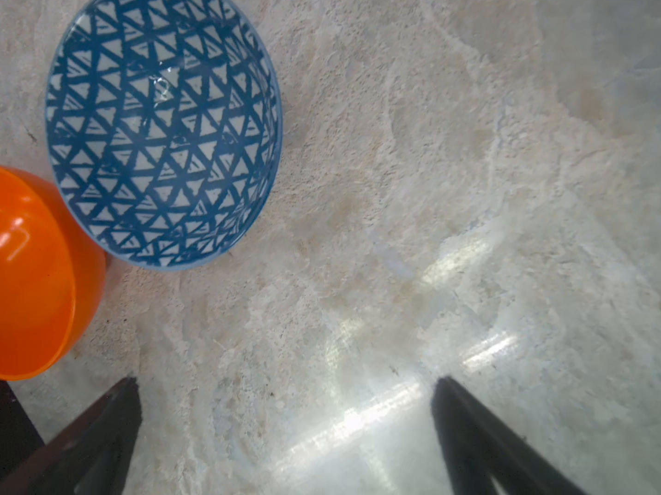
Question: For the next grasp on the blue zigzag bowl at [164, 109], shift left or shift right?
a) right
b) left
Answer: b

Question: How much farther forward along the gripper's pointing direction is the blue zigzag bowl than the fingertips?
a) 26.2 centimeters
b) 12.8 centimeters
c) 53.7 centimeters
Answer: b

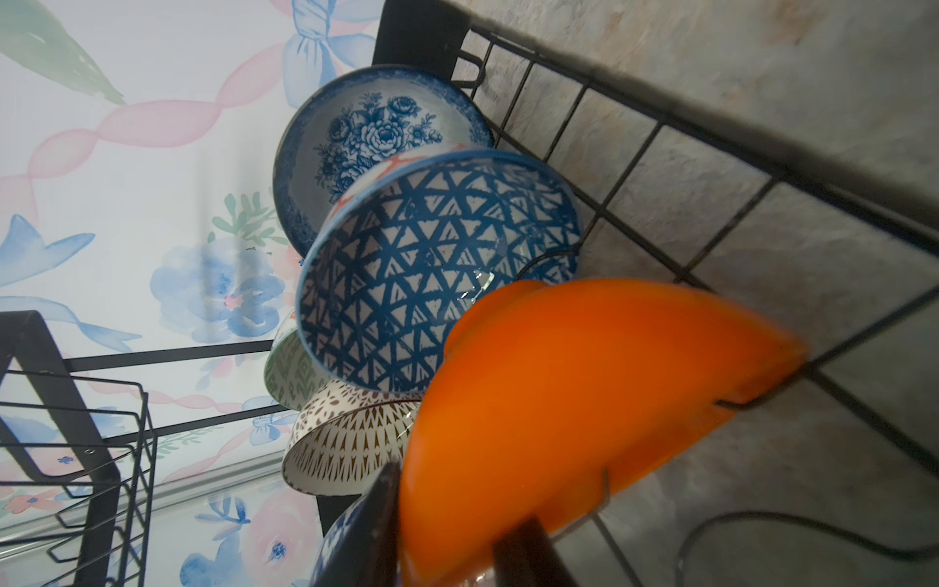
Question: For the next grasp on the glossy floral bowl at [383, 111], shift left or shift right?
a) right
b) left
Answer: b

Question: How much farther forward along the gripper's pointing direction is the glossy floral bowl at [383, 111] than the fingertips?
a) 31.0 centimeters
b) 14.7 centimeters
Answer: b

